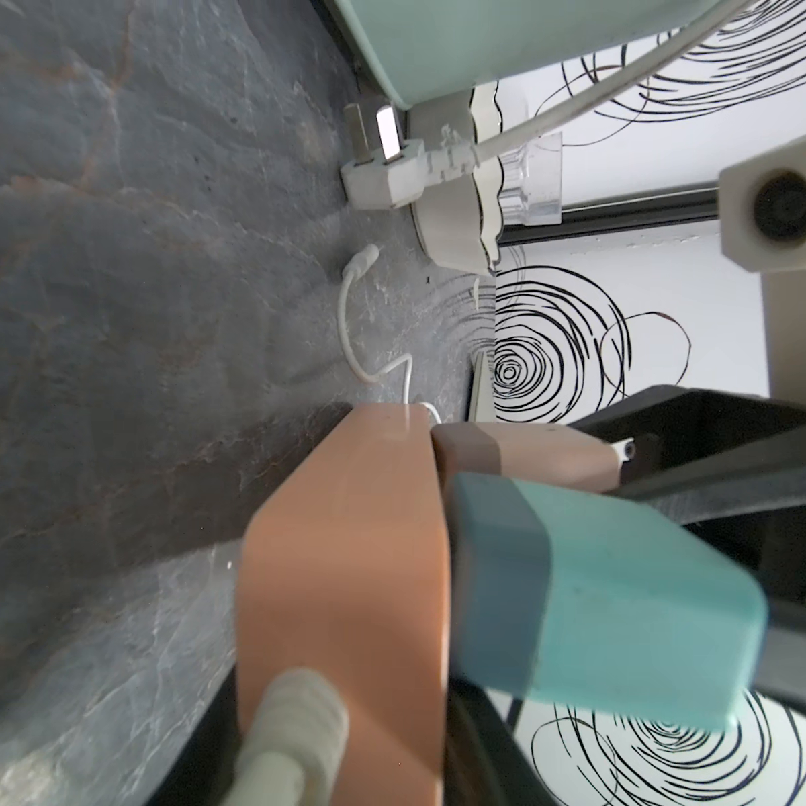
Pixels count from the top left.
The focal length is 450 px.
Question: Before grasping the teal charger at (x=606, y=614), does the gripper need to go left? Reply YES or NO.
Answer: NO

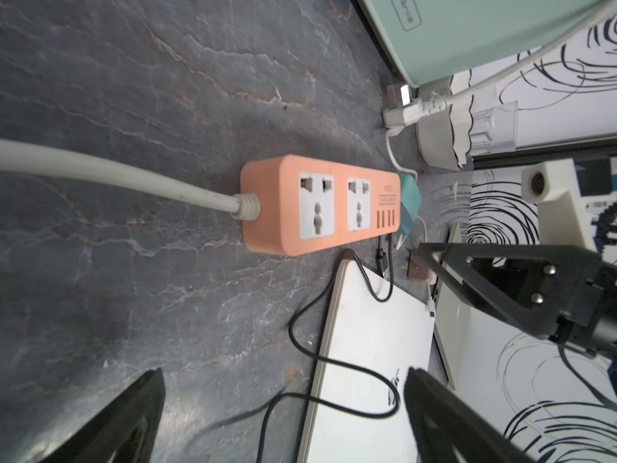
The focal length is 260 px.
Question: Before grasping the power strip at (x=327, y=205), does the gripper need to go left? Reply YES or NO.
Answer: NO

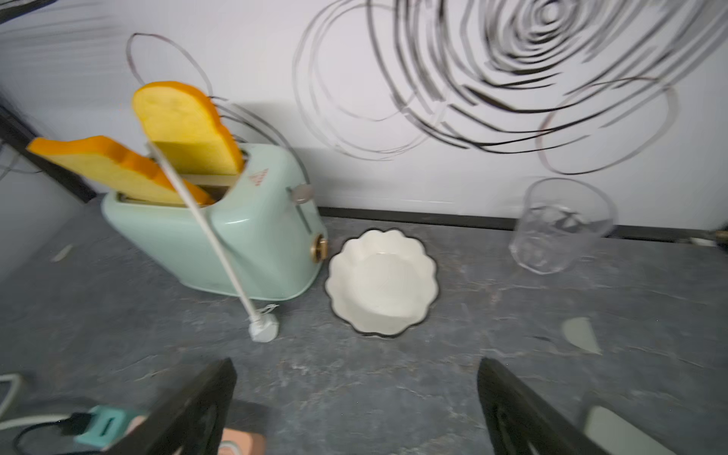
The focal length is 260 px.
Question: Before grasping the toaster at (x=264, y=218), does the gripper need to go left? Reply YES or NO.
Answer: YES

